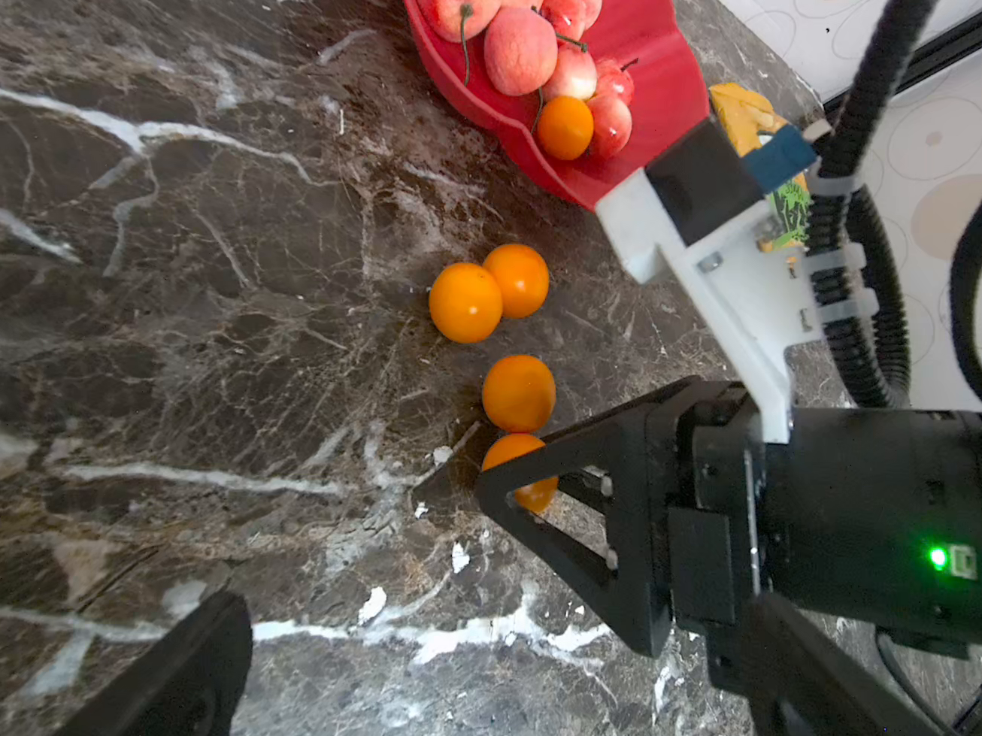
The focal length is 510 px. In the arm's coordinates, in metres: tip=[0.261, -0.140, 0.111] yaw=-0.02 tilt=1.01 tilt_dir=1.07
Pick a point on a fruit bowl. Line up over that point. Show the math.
Fruit bowl: at (637, 32)
Spot straight below the gripper: (311, 589)
Error right in the picture ≈ 0.172 m
Error up in the picture ≈ 0.331 m
Picture right, in the arm's axes = (cos(yaw), sin(yaw)) = (cos(-0.02), sin(-0.02)) = (1.000, -0.020)
Picture up, in the arm's axes = (-sin(yaw), cos(yaw)) = (0.020, 1.000)
Move = error right × picture right + error up × picture up = 0.172 × (1.000, -0.020) + 0.331 × (0.020, 1.000) = (0.179, 0.328) m
New position = tip + move = (0.261, -0.140) + (0.179, 0.328) = (0.440, 0.188) m
Distance to move = √(0.179² + 0.328²) = 0.374 m
Lined up to begin with (within 0.02 m)? 0.374 ≥ 0.02, so no
